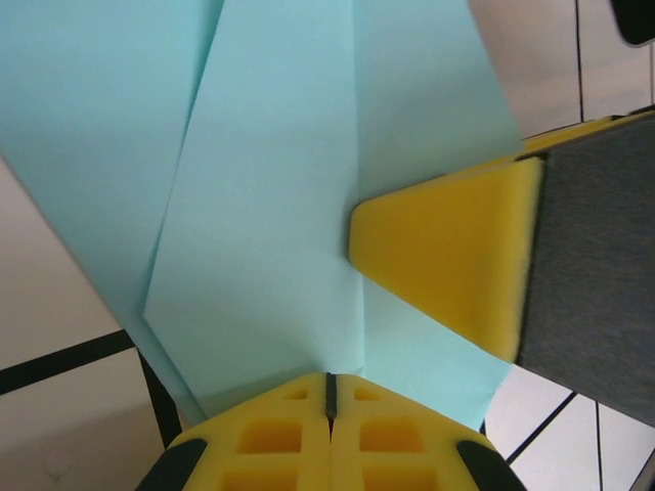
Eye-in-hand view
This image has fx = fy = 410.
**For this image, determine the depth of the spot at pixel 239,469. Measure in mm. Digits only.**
58

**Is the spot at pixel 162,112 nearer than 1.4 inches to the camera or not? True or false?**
false

